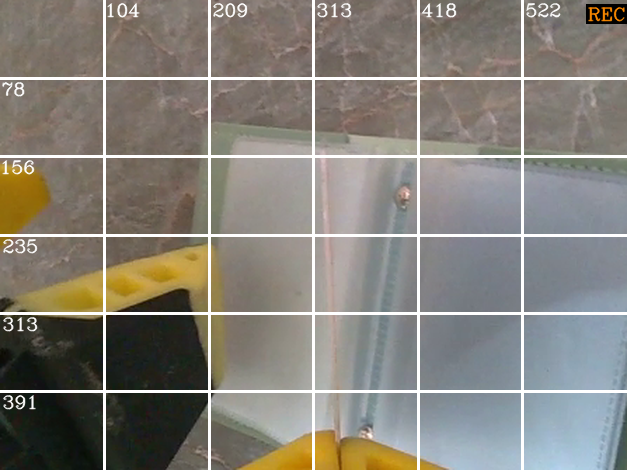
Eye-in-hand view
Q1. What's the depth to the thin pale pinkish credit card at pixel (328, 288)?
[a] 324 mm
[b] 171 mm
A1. [b]

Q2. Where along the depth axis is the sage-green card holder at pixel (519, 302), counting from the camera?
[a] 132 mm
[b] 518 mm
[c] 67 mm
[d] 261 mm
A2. [a]

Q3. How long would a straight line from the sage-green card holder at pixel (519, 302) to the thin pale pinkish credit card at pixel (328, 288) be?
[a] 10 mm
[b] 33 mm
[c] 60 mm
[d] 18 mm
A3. [c]

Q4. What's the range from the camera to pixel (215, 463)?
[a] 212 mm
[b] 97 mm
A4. [a]

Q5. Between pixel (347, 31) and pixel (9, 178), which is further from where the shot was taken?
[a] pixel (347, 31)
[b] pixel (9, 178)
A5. [b]

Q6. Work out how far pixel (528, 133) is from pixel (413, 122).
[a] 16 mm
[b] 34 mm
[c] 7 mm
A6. [b]

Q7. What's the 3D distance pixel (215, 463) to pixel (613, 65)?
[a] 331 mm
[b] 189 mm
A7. [b]

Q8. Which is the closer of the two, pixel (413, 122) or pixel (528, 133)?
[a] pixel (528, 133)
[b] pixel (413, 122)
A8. [a]

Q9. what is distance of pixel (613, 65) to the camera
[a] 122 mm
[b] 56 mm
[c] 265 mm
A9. [a]

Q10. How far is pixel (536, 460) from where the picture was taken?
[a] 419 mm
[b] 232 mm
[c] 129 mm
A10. [c]

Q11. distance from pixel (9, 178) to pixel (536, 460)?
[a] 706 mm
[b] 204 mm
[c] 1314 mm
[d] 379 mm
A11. [b]

